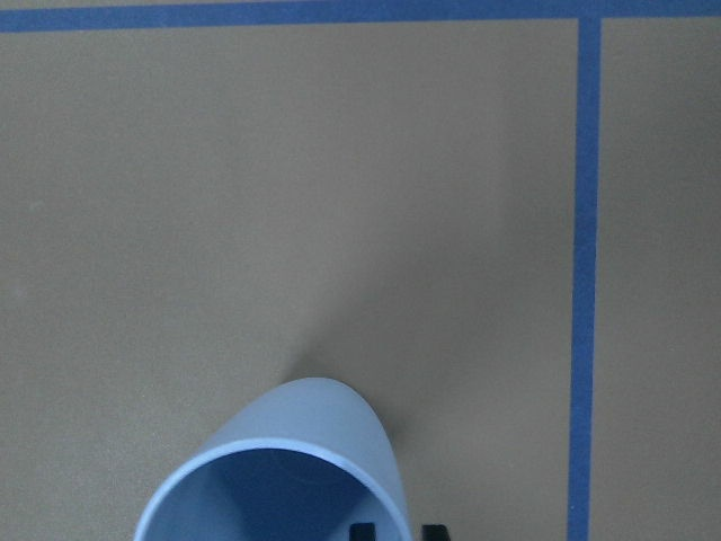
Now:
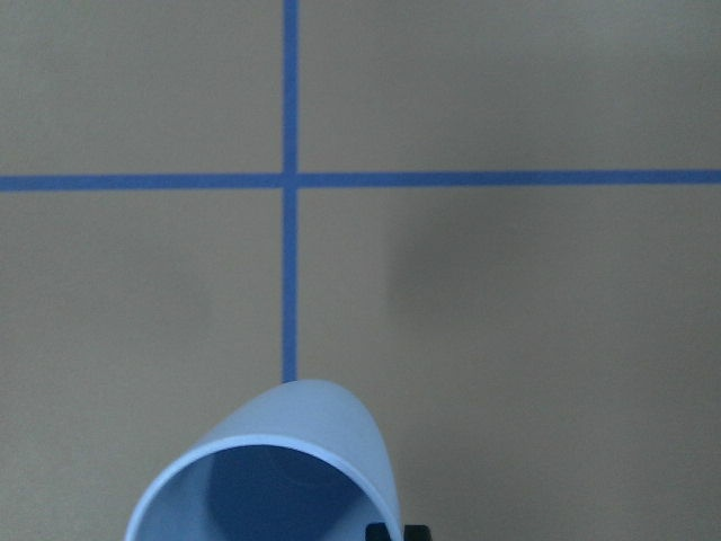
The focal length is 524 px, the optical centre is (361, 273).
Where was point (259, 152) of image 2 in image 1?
out of view
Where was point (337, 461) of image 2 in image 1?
moved
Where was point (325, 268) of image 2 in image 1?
out of view
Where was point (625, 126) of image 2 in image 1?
out of view
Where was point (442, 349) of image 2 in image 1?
out of view
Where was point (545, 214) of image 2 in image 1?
out of view
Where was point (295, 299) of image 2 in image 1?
out of view
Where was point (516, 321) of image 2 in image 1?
out of view
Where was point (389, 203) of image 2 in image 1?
out of view
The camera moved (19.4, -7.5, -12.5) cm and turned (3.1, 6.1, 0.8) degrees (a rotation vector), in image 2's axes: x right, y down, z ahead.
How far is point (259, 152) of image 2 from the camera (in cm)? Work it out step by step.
Match in image 1: out of view, so can't triangulate
Depth by eye ≈ 36.9 cm
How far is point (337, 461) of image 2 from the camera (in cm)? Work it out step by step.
Match in image 1: it moved, so can't triangulate
Depth by eye ≈ 15.4 cm
